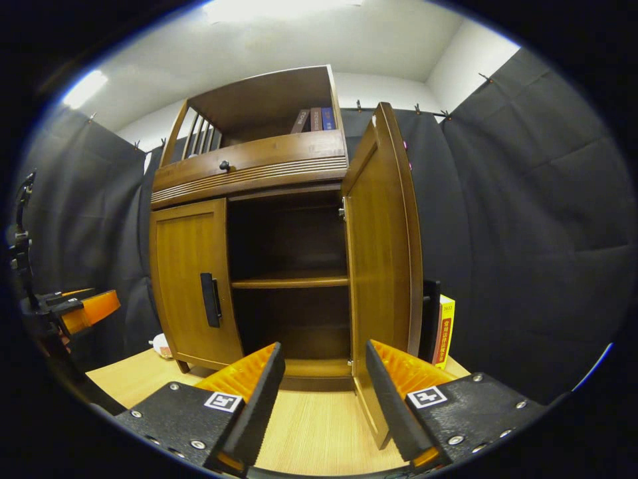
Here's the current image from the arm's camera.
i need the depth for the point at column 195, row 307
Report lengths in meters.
Somewhere near 0.469 m.

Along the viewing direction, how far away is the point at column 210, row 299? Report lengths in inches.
16.7 in.

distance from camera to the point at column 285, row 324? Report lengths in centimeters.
About 81.1 cm from the camera.

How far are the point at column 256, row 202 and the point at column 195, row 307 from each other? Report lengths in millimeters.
360 mm or so.

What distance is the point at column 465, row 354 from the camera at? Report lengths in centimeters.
Roughly 78.5 cm from the viewpoint.

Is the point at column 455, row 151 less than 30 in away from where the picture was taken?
no

